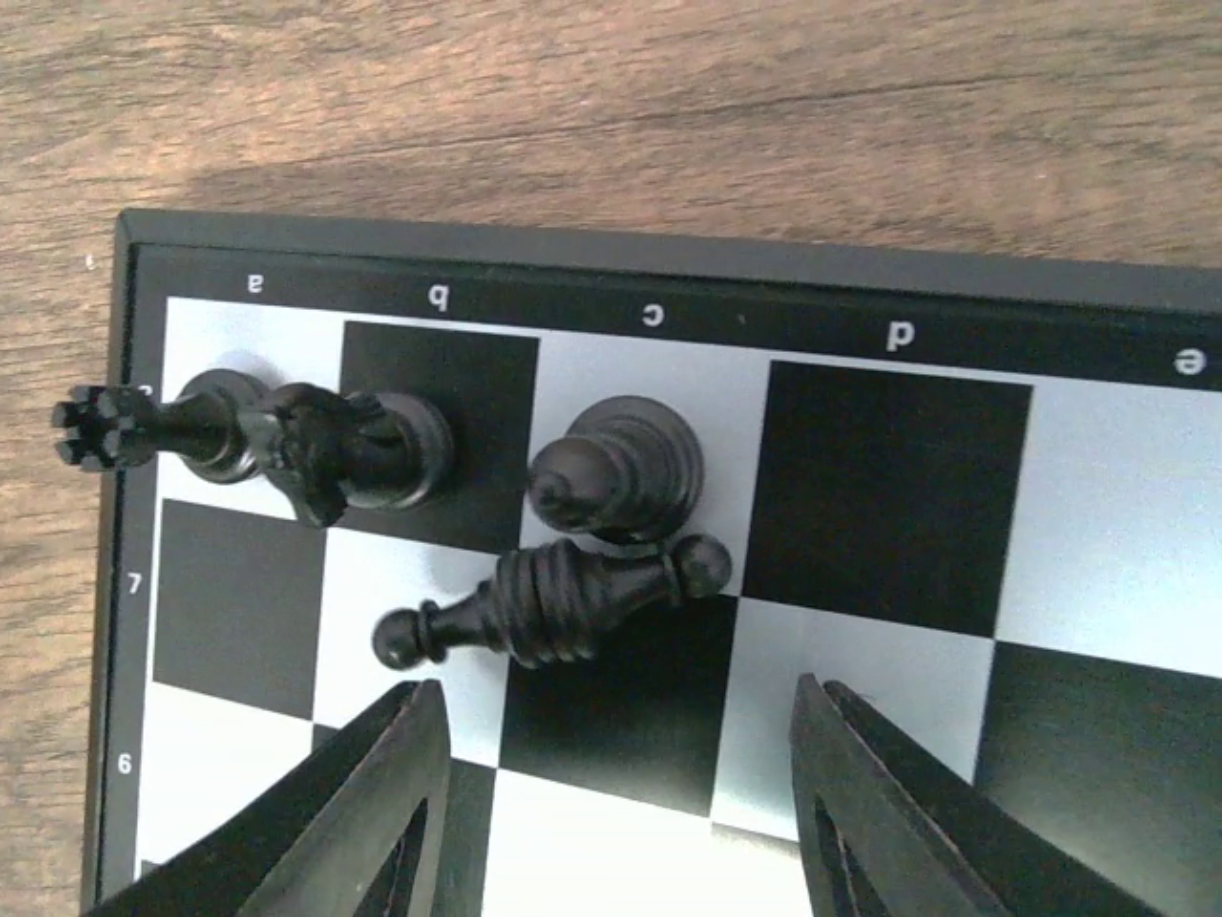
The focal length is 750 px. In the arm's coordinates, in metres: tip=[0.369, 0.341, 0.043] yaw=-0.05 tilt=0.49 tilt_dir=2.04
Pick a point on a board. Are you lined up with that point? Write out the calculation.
Board: pixel (961, 497)
Going straight down, the gripper lands at: (636, 704)
Offset right in the picture ≈ 0.041 m
Offset up in the picture ≈ 0.029 m
Picture right, in the arm's axes = (cos(yaw), sin(yaw)) = (cos(-0.05), sin(-0.05)) = (0.999, -0.050)
Picture up, in the arm's axes = (-sin(yaw), cos(yaw)) = (0.050, 0.999)
Move = offset right · picture right + offset up · picture up = 0.041 · (0.999, -0.050) + 0.029 · (0.050, 0.999) = (0.042, 0.027) m
Goal = tip + move = (0.369, 0.341) + (0.042, 0.027) = (0.411, 0.368) m
Distance to move = √(0.042² + 0.027²) = 0.050 m
Lined up (within 0.02 m)? 0.050 ≥ 0.02, so no
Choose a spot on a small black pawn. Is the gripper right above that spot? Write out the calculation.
Small black pawn: pixel (554, 597)
Going straight down, the gripper lands at: (636, 704)
Offset right in the picture ≈ -0.007 m
Offset up in the picture ≈ 0.018 m
Picture right, in the arm's axes = (cos(yaw), sin(yaw)) = (cos(-0.05), sin(-0.05)) = (0.999, -0.050)
Picture up, in the arm's axes = (-sin(yaw), cos(yaw)) = (0.050, 0.999)
Move = offset right · picture right + offset up · picture up = -0.007 · (0.999, -0.050) + 0.018 · (0.050, 0.999) = (-0.006, 0.018) m
Goal = tip + move = (0.369, 0.341) + (-0.006, 0.018) = (0.363, 0.359) m
Distance to move = √((-0.006)² + 0.018²) = 0.019 m
Lined up (within 0.02 m)? 0.019 < 0.02, so yes
